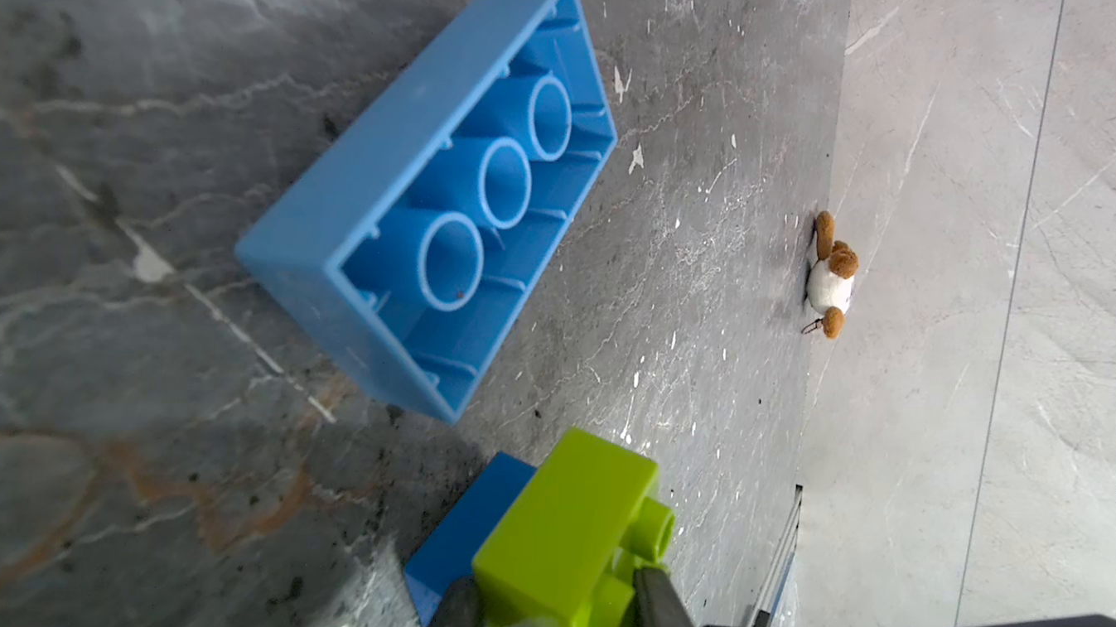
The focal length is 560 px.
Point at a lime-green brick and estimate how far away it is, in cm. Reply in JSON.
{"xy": [583, 529], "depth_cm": 9.1}
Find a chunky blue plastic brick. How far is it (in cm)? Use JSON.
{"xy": [406, 243], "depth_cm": 7.2}
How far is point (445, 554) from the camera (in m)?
0.109
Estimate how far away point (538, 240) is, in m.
0.097
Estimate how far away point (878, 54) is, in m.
0.601
